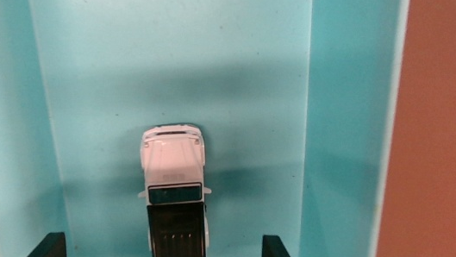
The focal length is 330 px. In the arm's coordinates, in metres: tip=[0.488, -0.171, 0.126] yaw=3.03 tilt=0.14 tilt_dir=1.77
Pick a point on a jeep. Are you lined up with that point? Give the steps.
Jeep: at (171, 164)
Spot straight below the gripper: (168, 169)
Gap right in the picture: about 0.004 m
Gap up in the picture: about 0.004 m
Picture right, in the arm's axes = (cos(yaw), sin(yaw)) = (cos(3.03), sin(3.03)) = (-0.994, 0.111)
Picture up, in the arm's axes = (-sin(yaw), cos(yaw)) = (-0.111, -0.994)
Move = gap right * picture right + gap up * picture up = 0.004 * (-0.994, 0.111) + 0.004 * (-0.111, -0.994) = (-0.004, -0.004) m
Goal = tip + move = (0.488, -0.171) + (-0.004, -0.004) = (0.484, -0.175) m
Length of the move = sqrt((-0.004)^2 + (-0.004)^2) = 0.006 m
Lined up (within 0.02 m)? 0.006 < 0.02, so yes
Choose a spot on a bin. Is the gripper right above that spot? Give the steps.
Bin: at (346, 86)
Spot straight below the gripper: (168, 169)
Gap right in the picture: about 0.123 m
Gap up in the picture: about 0.064 m
Picture right, in the arm's axes = (cos(yaw), sin(yaw)) = (cos(3.03), sin(3.03)) = (-0.994, 0.111)
Picture up, in the arm's axes = (-sin(yaw), cos(yaw)) = (-0.111, -0.994)
Move = gap right * picture right + gap up * picture up = 0.123 * (-0.994, 0.111) + 0.064 * (-0.111, -0.994) = (-0.129, -0.050) m
Goal = tip + move = (0.488, -0.171) + (-0.129, -0.050) = (0.359, -0.221) m
Length of the move = sqrt((-0.129)^2 + (-0.050)^2) = 0.138 m
Lined up (within 0.02 m)? 0.138 >= 0.02, so no
